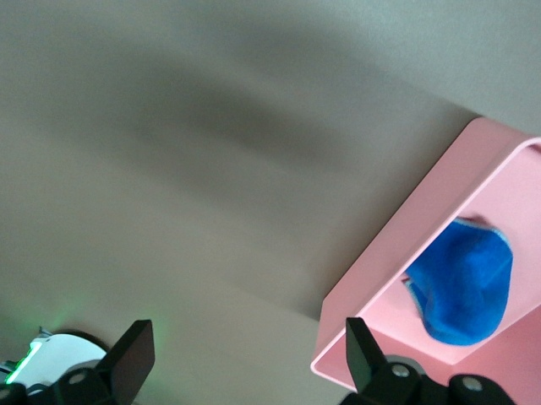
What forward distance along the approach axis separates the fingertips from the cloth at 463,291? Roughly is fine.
about 8 inches
